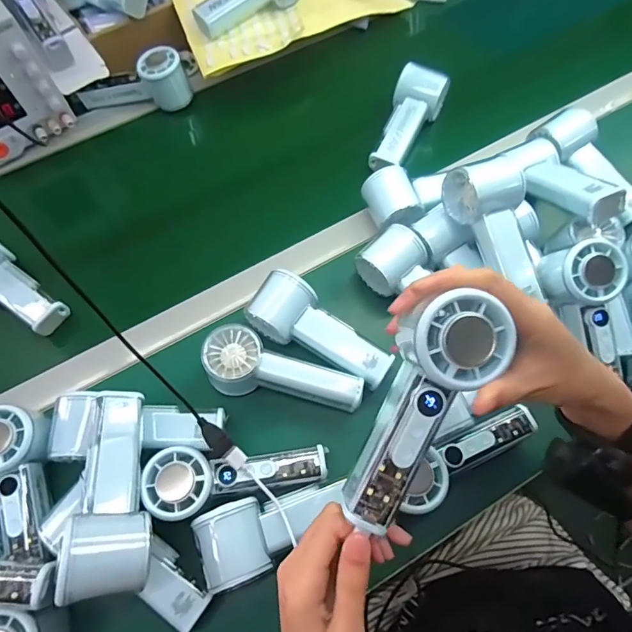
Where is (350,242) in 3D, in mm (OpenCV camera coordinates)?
(42, -87, 537)

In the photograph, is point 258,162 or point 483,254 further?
point 258,162

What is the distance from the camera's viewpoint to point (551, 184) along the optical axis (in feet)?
1.530

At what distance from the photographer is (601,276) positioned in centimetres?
39.5

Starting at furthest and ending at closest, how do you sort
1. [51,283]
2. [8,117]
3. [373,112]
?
[373,112], [51,283], [8,117]

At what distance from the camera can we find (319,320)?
452mm

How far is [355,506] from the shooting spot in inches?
10.51

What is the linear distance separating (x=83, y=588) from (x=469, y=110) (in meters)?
1.134

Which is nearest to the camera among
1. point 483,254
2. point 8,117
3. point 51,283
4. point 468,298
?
point 468,298

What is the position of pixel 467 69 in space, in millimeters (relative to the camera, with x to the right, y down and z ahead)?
(336, -545, 995)

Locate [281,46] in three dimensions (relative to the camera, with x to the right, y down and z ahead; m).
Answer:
(-0.045, -0.350, 0.584)

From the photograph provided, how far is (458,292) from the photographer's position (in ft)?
0.832

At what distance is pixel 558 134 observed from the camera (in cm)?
54.2

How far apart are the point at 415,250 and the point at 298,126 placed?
1.663ft

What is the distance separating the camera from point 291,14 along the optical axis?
0.621 meters

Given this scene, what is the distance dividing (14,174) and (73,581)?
1.851 ft

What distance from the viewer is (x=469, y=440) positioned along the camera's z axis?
386 mm

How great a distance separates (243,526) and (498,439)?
231mm

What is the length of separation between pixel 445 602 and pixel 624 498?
25.4cm

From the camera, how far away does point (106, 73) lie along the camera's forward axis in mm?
607

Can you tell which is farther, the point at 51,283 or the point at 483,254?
the point at 51,283

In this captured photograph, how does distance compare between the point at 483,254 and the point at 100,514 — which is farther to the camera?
the point at 483,254
